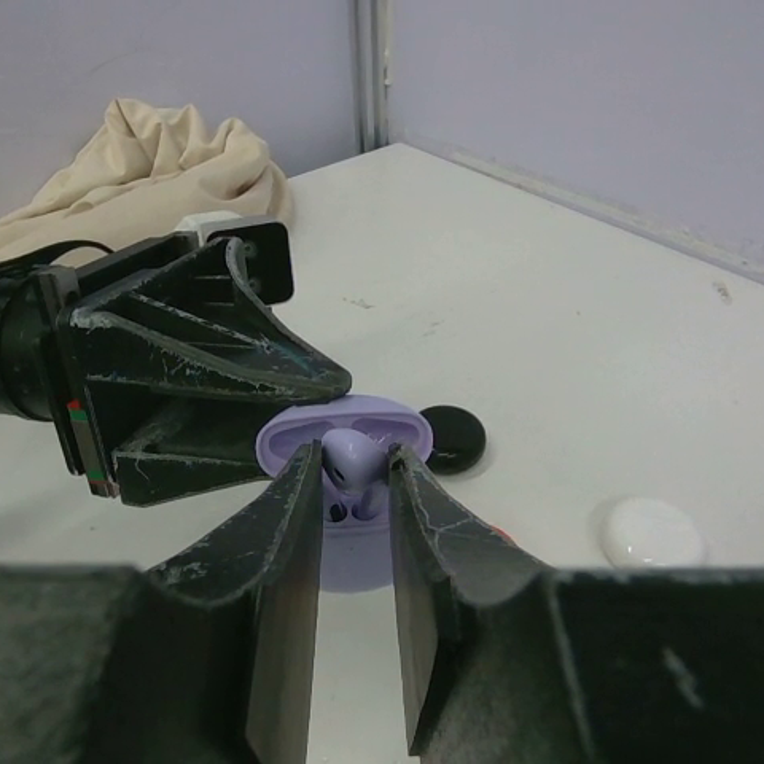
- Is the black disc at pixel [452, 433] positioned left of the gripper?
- No
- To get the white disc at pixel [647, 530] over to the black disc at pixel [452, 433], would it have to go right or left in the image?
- Left
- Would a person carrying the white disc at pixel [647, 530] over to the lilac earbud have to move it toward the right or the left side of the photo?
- Left
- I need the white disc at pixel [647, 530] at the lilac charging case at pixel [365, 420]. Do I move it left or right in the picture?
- Left
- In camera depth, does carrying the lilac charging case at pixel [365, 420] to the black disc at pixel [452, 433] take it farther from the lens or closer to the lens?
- Farther
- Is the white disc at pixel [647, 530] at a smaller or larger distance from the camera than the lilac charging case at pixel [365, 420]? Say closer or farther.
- Farther
